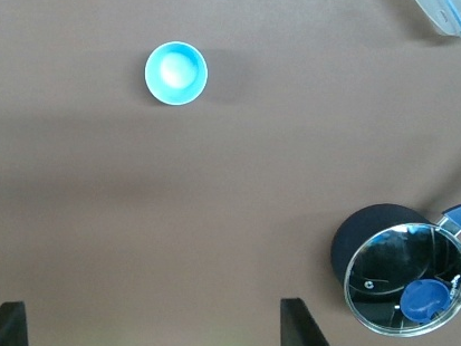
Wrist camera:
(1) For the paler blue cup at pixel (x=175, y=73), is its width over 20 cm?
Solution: No
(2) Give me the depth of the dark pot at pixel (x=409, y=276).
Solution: Around 59.6 cm
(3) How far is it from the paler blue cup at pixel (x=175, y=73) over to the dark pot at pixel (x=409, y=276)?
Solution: Around 42.9 cm
